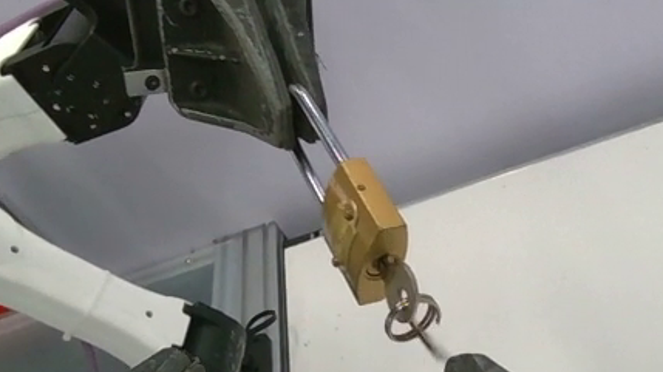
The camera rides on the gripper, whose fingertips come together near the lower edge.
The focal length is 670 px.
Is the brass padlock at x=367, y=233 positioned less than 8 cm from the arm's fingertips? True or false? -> True.
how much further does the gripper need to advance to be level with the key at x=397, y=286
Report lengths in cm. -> 2.8 cm.
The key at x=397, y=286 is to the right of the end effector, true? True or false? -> True.
